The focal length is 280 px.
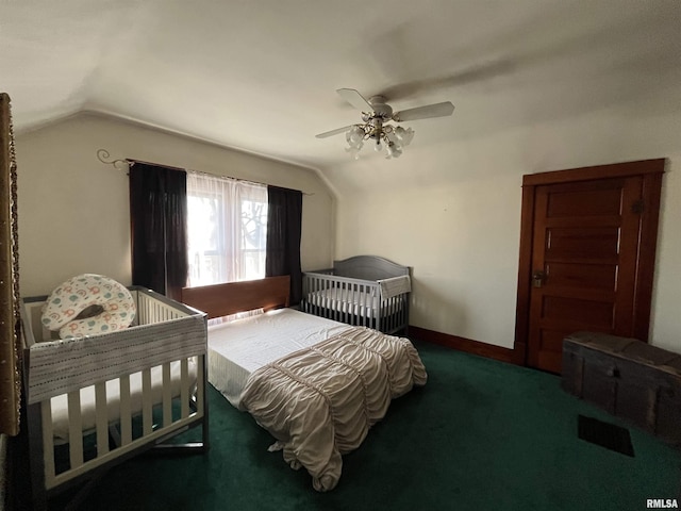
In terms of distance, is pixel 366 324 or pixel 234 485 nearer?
pixel 234 485

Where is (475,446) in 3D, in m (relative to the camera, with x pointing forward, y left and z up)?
(1.81, -0.87, -1.24)

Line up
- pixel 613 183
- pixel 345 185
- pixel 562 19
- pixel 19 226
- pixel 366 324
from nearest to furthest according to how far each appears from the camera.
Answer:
pixel 562 19, pixel 19 226, pixel 613 183, pixel 366 324, pixel 345 185

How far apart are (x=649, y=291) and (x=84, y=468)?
3935mm

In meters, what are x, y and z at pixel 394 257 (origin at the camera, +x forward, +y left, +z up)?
(3.86, -0.74, -0.02)

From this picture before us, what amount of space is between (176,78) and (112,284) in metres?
1.53

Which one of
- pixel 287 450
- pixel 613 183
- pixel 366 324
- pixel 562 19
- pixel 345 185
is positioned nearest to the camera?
pixel 562 19

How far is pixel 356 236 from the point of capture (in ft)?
13.9

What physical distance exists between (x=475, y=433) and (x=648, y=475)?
897 mm

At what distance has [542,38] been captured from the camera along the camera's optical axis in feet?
4.66

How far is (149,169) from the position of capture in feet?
8.42

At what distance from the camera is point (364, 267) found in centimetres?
412

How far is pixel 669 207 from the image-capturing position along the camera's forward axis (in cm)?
221

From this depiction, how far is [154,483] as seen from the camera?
151 cm

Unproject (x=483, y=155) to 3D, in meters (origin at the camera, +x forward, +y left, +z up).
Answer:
(2.86, -1.47, 1.02)

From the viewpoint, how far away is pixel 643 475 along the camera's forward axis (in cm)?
159

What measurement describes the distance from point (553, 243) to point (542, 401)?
4.78 feet

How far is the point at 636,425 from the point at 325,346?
230cm

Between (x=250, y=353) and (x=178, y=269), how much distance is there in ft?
3.90

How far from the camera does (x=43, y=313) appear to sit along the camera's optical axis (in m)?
1.87

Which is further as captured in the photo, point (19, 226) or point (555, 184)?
point (555, 184)

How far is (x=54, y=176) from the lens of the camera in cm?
216
